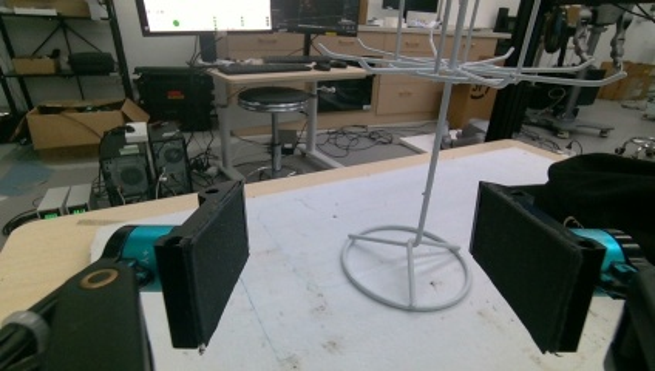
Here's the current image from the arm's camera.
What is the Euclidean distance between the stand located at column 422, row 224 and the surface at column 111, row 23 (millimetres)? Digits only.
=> 2791
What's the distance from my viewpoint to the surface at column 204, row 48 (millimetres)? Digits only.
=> 1665
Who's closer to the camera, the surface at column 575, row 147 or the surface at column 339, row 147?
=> surface at column 339, row 147
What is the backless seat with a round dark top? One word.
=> Stool
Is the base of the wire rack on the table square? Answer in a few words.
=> No, it's round.
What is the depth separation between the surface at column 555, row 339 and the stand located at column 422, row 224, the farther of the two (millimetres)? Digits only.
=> 275
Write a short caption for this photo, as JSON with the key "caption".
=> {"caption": "Two black gripper jaws in front of a wire rack in a cluttered lab"}
